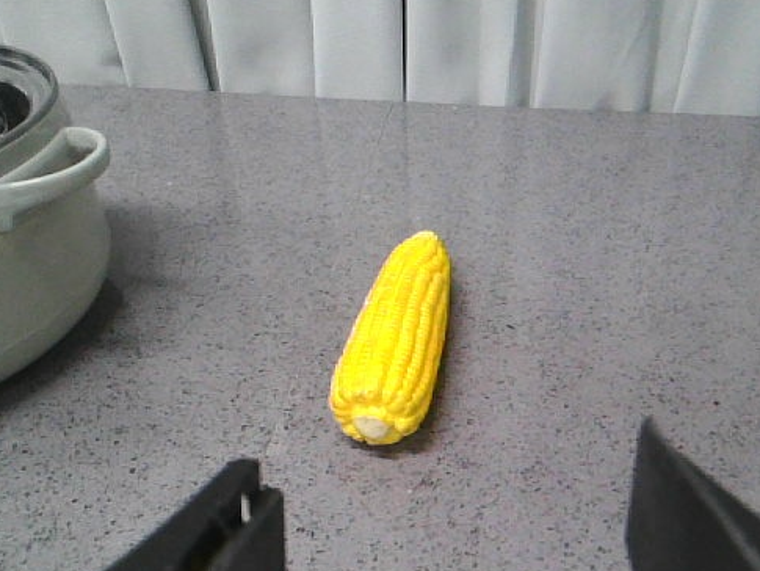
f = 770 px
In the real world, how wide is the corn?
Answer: 5 centimeters
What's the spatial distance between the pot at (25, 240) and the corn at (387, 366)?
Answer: 19 centimeters
